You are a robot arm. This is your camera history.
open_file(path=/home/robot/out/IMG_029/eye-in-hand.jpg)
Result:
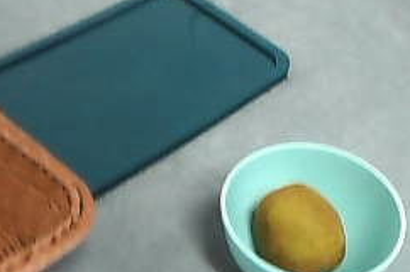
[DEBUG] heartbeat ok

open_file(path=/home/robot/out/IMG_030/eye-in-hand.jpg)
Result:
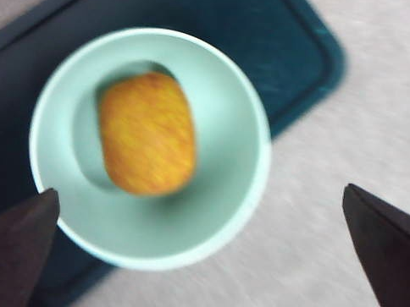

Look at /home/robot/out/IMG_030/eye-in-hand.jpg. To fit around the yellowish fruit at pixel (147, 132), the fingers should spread 5.2 centimetres.
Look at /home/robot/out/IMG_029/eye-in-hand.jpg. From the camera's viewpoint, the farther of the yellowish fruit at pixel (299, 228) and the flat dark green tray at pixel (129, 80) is the flat dark green tray.
